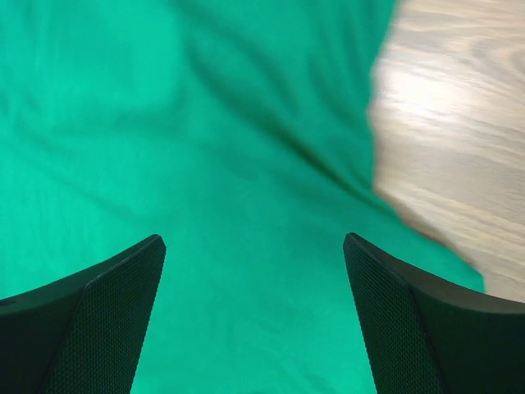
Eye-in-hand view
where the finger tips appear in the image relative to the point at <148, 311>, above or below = above
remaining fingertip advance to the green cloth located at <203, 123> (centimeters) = 11.7
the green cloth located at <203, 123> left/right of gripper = left
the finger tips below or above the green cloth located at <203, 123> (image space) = below
